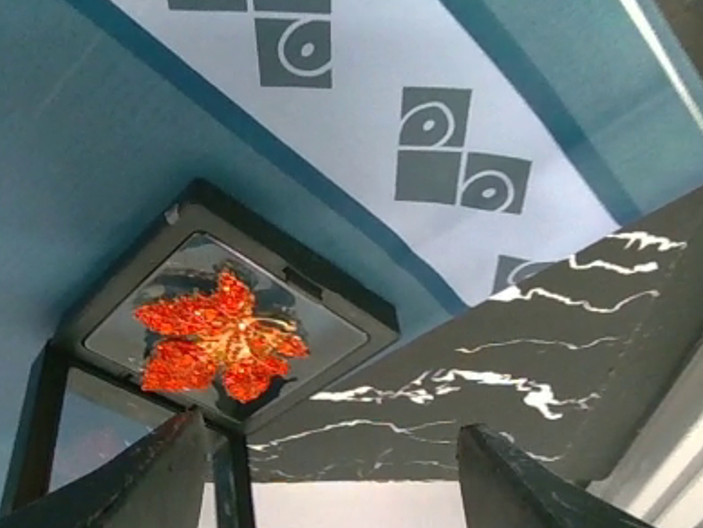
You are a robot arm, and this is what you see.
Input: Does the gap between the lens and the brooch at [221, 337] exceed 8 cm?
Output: yes
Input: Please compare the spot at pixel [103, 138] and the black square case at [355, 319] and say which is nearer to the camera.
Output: the spot at pixel [103, 138]
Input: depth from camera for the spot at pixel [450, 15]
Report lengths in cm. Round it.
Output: approximately 14 cm
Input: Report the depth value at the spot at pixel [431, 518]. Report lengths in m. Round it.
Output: approximately 0.33 m
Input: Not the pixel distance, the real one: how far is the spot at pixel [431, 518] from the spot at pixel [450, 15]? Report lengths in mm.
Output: approximately 257 mm
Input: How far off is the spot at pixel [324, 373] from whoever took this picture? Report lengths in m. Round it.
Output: approximately 0.20 m
